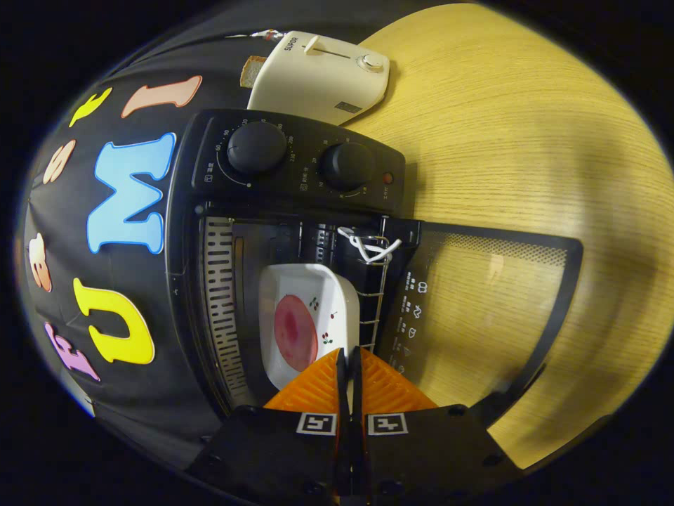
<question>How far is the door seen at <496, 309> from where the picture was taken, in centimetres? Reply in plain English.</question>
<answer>12.6 cm or so.</answer>
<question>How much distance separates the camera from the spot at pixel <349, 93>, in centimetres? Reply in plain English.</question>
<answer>20.2 cm from the camera.</answer>
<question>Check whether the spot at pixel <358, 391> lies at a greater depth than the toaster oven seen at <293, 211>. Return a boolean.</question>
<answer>False</answer>
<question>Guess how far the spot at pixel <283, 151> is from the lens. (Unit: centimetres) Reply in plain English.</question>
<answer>Maybe 12.3 cm.</answer>
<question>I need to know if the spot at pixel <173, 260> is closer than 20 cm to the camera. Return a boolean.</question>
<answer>True</answer>
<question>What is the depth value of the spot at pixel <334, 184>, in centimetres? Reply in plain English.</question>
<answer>Roughly 15.1 cm from the viewpoint.</answer>
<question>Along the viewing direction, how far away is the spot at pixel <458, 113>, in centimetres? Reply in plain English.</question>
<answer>About 14.1 cm.</answer>
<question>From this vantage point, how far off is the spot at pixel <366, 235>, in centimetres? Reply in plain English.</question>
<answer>Roughly 16.9 cm from the viewpoint.</answer>
